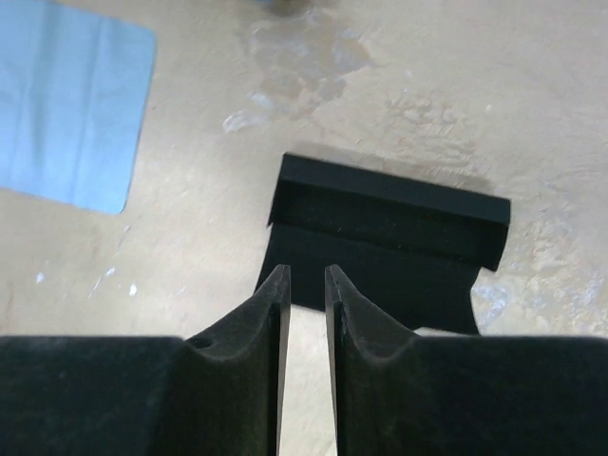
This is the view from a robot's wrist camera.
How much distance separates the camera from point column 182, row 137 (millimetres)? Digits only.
271
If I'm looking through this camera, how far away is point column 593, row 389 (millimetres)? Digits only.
32
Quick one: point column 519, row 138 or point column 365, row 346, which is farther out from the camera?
point column 519, row 138
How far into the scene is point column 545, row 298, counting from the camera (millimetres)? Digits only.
294
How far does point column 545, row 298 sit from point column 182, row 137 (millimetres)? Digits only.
307
